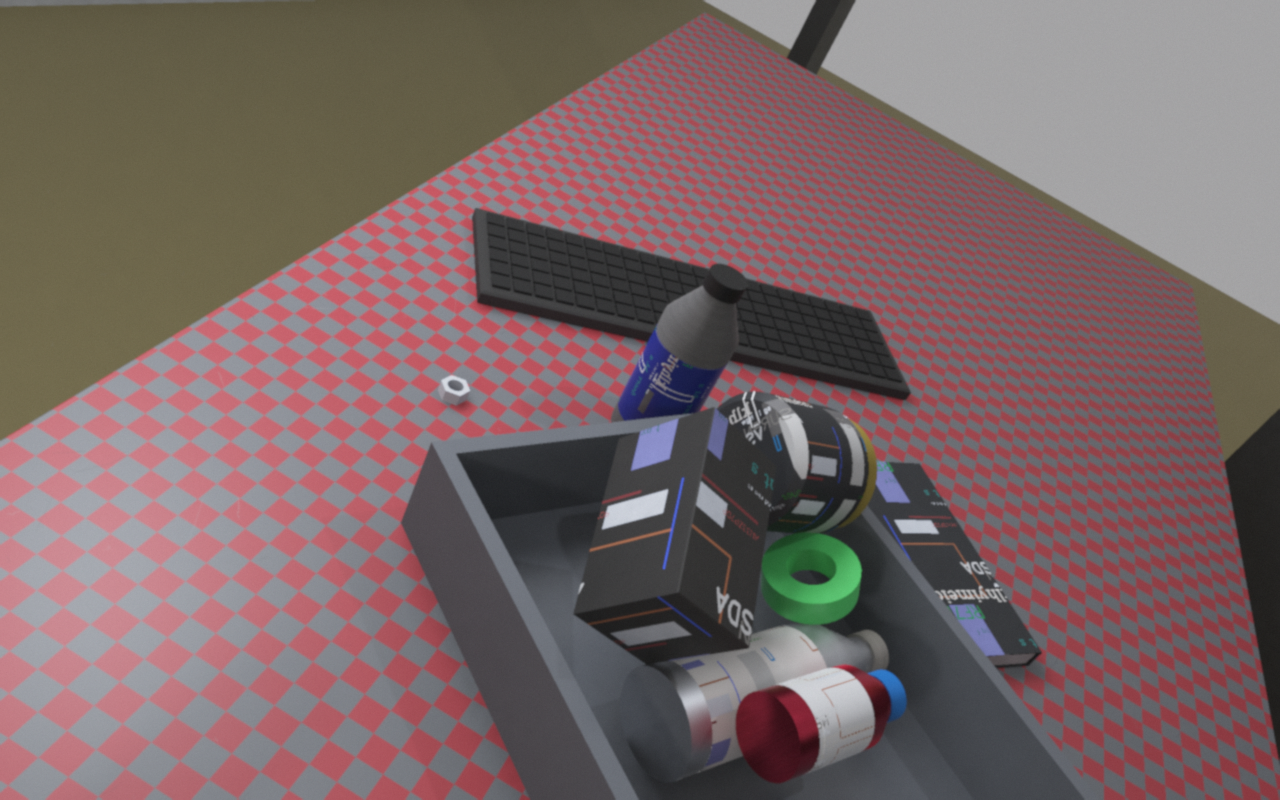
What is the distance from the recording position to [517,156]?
3.616 feet

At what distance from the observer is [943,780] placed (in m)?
0.695

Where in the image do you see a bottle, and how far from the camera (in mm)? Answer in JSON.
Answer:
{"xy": [710, 690], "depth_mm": 589}

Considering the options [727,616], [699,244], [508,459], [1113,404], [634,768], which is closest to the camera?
[727,616]

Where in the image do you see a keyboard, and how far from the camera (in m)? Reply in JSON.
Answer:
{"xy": [651, 281], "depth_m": 0.988}

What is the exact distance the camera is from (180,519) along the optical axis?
2.027 ft

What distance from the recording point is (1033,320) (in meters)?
1.308

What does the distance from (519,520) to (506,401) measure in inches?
4.83

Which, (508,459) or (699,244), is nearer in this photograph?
(508,459)

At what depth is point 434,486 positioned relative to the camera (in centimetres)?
63.8

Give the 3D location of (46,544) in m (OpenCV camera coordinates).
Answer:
(-0.321, 0.078, 0.573)

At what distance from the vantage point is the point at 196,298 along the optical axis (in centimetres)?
210.6

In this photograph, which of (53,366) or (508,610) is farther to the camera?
(53,366)

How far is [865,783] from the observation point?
668mm

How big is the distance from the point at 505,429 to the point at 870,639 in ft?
0.980

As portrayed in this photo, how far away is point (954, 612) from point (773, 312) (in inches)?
14.00

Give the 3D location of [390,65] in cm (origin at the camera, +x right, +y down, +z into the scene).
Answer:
(-74.5, -99.9, 316.6)

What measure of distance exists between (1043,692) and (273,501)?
0.574 m

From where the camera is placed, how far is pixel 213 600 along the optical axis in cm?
58.8
